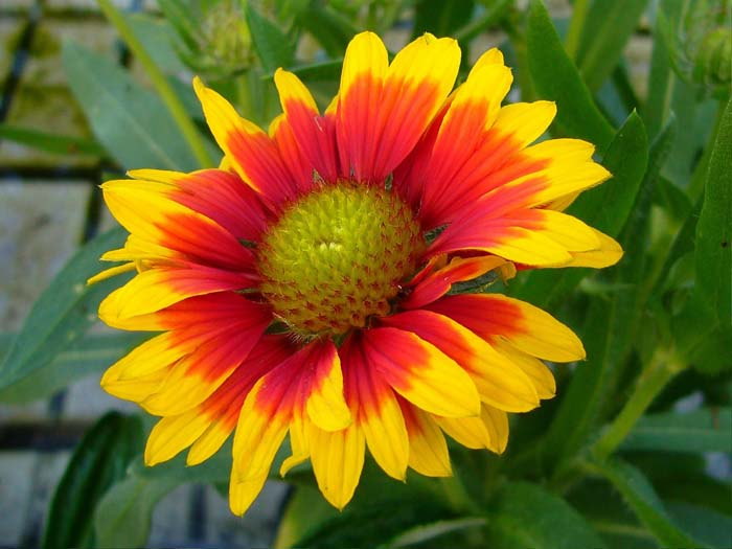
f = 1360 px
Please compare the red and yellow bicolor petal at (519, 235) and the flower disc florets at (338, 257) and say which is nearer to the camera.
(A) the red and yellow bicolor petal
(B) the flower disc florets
(A)
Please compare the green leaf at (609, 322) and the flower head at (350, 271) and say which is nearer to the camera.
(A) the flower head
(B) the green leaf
(A)
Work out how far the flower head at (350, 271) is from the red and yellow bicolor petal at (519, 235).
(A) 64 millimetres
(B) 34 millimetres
(B)
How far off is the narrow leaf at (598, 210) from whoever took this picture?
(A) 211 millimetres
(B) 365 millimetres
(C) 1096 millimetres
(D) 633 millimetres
(A)
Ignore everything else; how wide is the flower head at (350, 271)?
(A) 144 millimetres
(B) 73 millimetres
(B)
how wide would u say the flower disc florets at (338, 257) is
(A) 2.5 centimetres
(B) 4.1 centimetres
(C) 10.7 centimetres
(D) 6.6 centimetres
(A)
